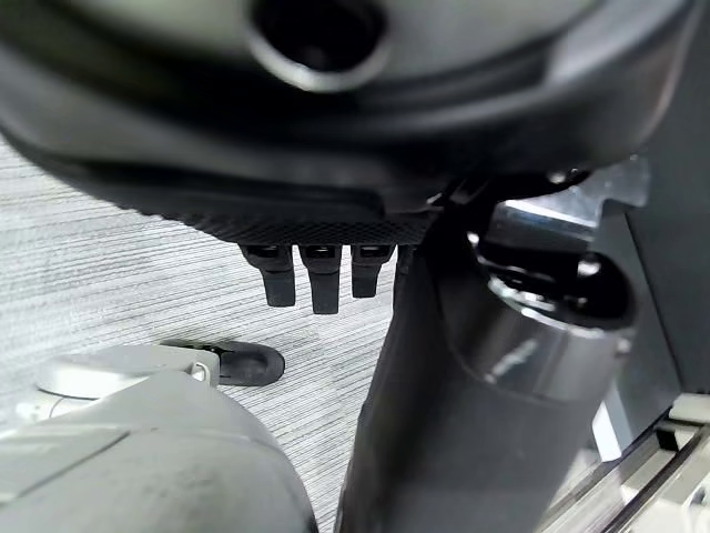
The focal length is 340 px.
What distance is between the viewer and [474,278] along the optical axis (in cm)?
6.1

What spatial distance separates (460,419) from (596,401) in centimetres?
2.5

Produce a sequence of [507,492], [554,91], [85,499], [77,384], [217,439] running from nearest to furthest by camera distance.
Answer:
[554,91] → [507,492] → [85,499] → [217,439] → [77,384]

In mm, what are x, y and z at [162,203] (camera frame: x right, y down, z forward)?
(-39, -14, 63)

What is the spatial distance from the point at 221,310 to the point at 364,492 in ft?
1.774

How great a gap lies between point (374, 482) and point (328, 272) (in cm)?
9.1

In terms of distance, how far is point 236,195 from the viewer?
0.062m

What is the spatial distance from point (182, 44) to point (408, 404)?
0.073 m

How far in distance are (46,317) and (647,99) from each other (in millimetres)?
684

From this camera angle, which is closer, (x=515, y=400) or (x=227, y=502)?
(x=515, y=400)

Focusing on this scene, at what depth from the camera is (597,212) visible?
6.2cm

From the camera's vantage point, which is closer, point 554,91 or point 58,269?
point 554,91

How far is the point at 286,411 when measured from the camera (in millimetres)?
601

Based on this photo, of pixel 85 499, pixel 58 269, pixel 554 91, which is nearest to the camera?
pixel 554 91

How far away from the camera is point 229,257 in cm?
57.3

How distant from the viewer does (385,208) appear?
69 mm

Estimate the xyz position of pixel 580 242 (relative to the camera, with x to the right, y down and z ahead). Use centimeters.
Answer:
(3.9, -0.7, 6.2)

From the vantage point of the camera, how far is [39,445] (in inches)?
5.06

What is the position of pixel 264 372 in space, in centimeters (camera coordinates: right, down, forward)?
(-17.0, 14.8, 53.8)

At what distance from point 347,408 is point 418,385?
2.022 feet

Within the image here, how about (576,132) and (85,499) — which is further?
(85,499)

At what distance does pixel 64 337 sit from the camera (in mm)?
496

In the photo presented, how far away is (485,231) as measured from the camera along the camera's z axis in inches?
2.43
